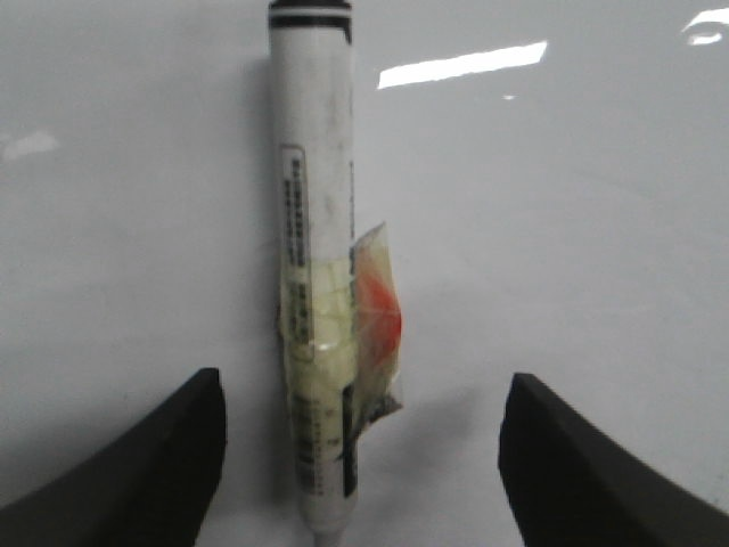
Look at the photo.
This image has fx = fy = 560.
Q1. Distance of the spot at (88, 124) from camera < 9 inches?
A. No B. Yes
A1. B

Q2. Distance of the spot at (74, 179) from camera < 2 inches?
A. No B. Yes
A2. A

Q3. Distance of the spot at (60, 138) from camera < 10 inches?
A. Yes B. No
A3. A

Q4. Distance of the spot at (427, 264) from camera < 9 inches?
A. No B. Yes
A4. B

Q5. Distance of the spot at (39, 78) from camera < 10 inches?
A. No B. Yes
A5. B

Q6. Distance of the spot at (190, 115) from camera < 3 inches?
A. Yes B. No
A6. B

